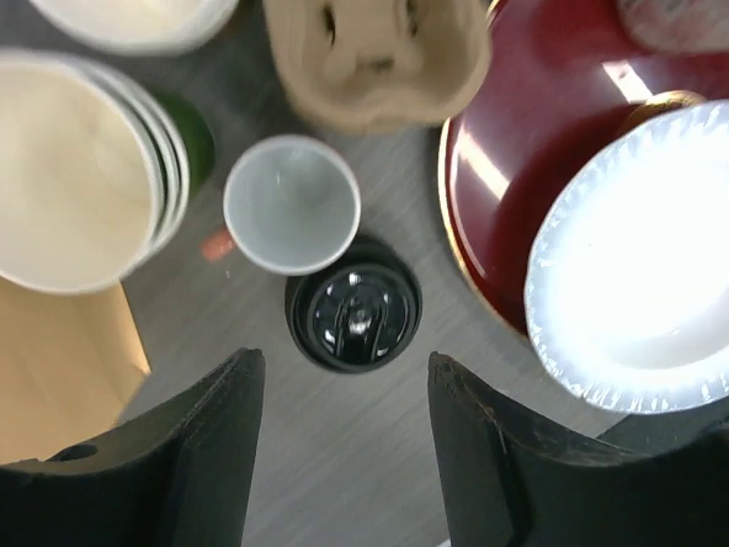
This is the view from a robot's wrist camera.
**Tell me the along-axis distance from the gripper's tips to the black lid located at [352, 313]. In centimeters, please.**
10

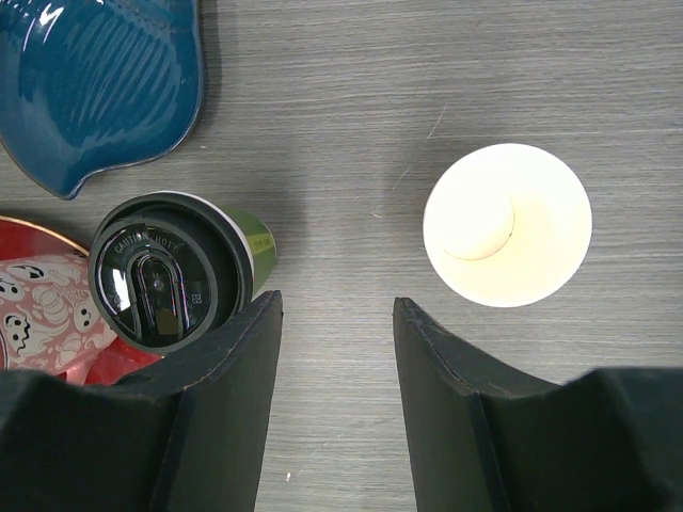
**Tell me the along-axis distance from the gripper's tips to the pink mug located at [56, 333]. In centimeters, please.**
5

